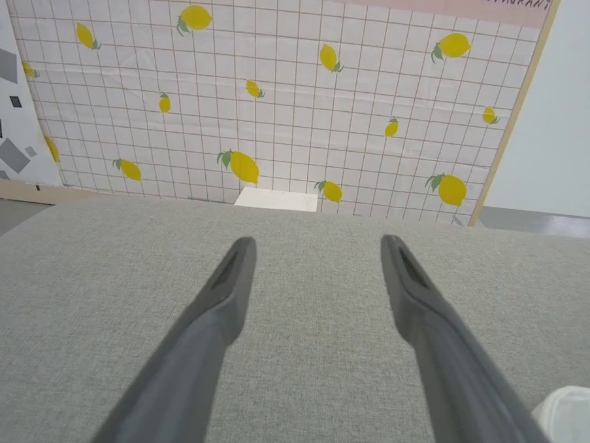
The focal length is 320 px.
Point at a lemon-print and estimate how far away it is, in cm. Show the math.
Location: (244, 167)
Opposite edges: (223, 151), (257, 178)
Size in the image = √((257 − 223)² + (178 − 151)²) = 43 px
Actual size ≈ 12.0 cm
Distance = focal length × actual size ÷ size in the image = 320 × 12.0 ÷ 43 = 89.3 cm
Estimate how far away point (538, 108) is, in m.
0.919
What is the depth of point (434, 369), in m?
0.073
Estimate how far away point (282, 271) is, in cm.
30.0
